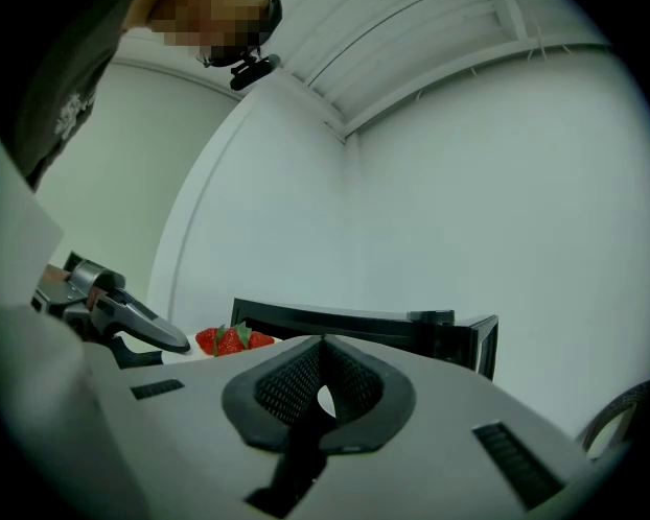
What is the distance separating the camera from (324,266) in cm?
100.5

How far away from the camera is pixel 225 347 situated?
0.146 meters

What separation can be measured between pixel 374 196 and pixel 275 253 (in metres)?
0.808

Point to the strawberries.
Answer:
(234, 338)

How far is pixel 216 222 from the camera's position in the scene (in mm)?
637

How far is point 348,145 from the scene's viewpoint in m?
1.373

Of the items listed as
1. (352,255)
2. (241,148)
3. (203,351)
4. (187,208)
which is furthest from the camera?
(352,255)

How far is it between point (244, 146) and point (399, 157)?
3.509ft

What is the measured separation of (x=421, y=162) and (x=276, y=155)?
96.9 centimetres

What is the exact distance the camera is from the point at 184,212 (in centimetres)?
54.0

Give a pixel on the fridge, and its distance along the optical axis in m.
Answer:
(411, 332), 0.182 m

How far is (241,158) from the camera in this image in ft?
2.425

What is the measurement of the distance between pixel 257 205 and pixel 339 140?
122.2 centimetres

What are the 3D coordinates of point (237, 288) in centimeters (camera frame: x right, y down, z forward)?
(-39.6, 13.1, 66.2)

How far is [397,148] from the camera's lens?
1.009 m

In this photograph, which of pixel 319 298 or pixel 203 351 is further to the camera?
pixel 319 298

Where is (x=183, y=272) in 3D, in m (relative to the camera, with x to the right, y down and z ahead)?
(-0.581, 0.051, 0.522)

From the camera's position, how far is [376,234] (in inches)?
40.13

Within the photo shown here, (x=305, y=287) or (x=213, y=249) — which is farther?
(x=305, y=287)
